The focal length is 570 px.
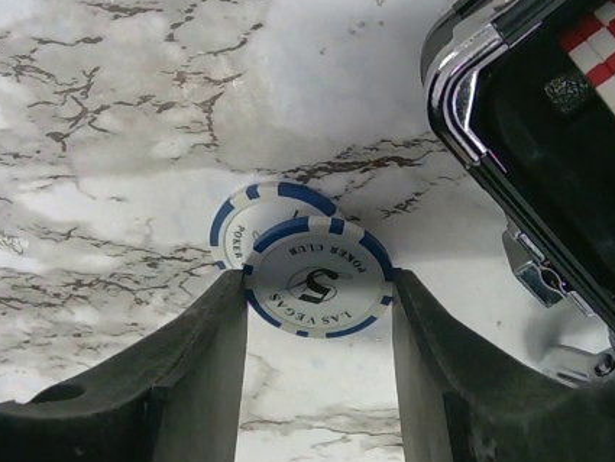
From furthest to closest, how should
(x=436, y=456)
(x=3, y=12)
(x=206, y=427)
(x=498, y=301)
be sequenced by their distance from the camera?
(x=498, y=301), (x=3, y=12), (x=206, y=427), (x=436, y=456)

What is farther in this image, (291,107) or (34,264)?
(34,264)

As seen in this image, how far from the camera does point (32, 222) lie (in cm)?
16.8

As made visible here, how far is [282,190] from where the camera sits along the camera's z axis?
150mm

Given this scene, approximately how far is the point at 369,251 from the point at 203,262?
50 millimetres

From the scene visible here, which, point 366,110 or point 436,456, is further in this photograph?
point 366,110

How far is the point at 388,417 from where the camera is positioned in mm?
201

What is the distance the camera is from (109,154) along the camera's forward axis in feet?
0.494

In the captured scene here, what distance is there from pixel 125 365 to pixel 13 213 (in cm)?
9.8

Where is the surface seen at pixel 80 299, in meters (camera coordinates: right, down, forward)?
(-0.071, 0.021, 0.183)

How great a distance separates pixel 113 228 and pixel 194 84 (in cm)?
5.3

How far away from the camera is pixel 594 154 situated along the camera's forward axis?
0.116 metres

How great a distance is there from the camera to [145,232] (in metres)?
0.165

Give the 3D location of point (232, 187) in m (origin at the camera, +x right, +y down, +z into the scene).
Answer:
(-0.020, -0.012, 0.152)

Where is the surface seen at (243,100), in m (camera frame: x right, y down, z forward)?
(-0.015, -0.031, 0.137)

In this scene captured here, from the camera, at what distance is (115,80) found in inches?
5.44

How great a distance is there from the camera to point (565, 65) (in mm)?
113

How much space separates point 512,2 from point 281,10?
0.054 meters

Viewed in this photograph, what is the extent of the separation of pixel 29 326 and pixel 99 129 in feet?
0.274

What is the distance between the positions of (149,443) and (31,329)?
0.477 ft

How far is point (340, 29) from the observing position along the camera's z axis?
0.124 m

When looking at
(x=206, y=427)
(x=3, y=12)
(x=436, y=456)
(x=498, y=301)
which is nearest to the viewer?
(x=436, y=456)

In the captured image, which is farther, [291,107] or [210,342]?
[291,107]
